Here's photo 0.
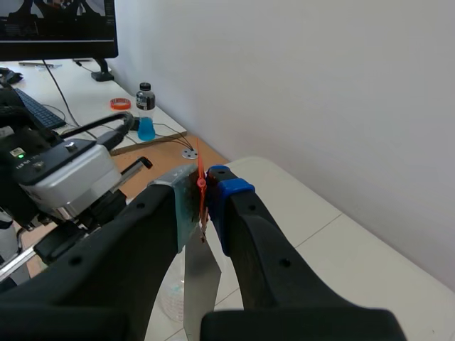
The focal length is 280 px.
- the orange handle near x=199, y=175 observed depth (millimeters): 127
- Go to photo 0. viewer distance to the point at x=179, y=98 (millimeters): 1241
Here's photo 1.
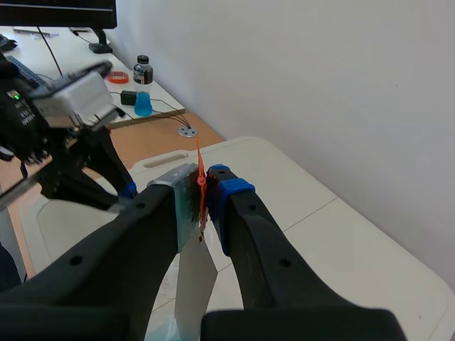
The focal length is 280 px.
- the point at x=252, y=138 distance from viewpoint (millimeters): 718
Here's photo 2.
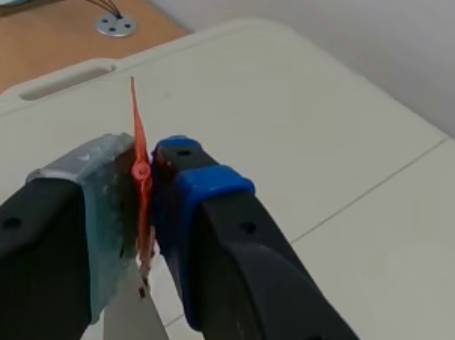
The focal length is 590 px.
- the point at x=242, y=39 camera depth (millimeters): 663
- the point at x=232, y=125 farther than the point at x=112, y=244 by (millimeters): 440
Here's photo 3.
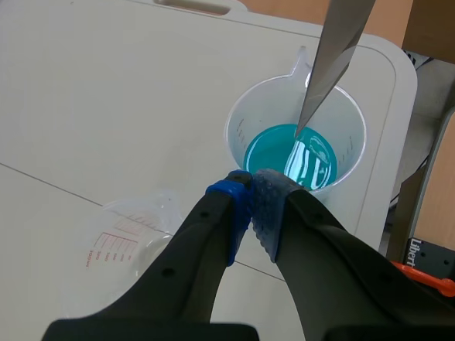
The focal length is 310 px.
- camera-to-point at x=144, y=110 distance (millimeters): 331
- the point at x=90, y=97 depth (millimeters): 347
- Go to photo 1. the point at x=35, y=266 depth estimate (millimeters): 375
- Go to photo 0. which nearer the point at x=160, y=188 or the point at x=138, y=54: point at x=160, y=188
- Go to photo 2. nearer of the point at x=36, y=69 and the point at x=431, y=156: point at x=431, y=156
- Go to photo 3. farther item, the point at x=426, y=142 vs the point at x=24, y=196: point at x=426, y=142
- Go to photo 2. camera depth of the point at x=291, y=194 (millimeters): 505
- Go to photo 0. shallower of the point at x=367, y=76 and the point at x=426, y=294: point at x=426, y=294
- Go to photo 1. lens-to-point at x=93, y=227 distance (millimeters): 436
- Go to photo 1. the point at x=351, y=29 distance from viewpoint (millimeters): 602
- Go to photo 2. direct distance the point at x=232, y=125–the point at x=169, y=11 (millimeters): 596
